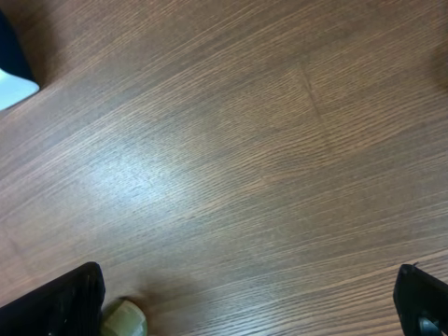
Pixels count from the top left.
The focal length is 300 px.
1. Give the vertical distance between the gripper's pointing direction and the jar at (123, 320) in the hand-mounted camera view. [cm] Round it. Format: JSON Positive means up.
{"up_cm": -23}
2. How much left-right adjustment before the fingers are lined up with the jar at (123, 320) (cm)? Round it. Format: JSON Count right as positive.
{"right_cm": -15}
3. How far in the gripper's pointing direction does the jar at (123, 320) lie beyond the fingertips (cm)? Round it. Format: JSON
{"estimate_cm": 17}
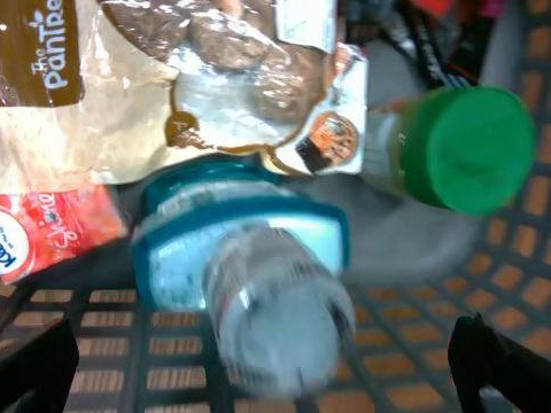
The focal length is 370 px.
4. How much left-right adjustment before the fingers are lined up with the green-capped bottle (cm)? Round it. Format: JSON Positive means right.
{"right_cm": 10}
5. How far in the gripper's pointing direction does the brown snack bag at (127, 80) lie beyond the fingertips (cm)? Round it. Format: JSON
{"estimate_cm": 13}
